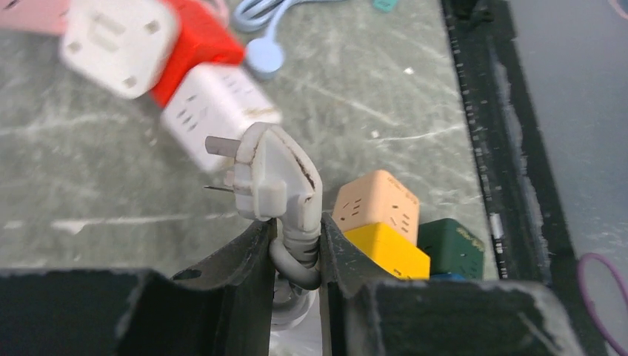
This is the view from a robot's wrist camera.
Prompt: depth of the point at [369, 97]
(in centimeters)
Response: 37.3 cm

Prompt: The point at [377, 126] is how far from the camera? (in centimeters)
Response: 36.6 cm

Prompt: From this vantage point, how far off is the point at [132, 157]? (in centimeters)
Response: 27.9 cm

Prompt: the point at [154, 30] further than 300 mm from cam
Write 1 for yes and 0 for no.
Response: 0

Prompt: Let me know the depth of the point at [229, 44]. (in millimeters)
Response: 234 mm

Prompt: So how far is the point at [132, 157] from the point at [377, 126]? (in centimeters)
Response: 25.1 cm

